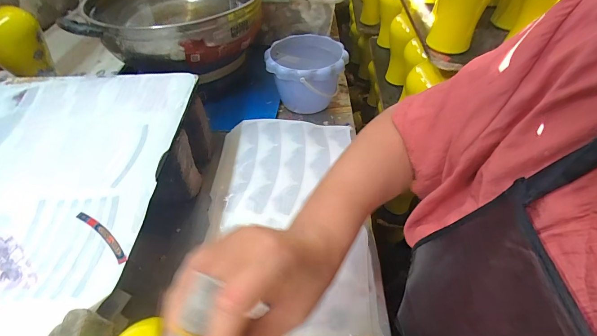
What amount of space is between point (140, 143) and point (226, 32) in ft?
0.90

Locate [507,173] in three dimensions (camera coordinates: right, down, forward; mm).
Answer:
(151, 4, 226)

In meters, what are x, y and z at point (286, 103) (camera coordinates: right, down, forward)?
(-0.026, -0.140, 0.674)

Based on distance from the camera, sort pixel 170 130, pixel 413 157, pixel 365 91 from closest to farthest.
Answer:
1. pixel 413 157
2. pixel 170 130
3. pixel 365 91

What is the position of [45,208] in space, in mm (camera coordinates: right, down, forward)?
(-278, 45, 343)

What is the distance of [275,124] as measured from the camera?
625 millimetres

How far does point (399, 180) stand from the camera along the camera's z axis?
34.2 cm

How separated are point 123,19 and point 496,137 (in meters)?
1.05

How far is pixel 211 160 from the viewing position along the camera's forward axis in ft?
1.94

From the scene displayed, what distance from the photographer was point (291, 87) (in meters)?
0.61

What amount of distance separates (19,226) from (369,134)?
393 mm

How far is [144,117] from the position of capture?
433 mm

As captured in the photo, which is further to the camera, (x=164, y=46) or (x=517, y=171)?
(x=164, y=46)

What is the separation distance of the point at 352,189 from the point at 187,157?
0.913ft

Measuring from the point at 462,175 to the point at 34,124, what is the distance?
53.9 centimetres

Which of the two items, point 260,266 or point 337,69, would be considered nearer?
point 260,266

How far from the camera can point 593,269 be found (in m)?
0.18

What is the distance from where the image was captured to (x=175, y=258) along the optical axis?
0.45 m

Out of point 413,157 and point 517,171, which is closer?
point 517,171

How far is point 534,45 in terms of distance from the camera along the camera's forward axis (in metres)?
0.20

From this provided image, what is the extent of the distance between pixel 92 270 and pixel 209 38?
0.41m

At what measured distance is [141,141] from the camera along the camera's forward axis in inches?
15.99

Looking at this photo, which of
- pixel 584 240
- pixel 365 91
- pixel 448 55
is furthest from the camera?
pixel 365 91
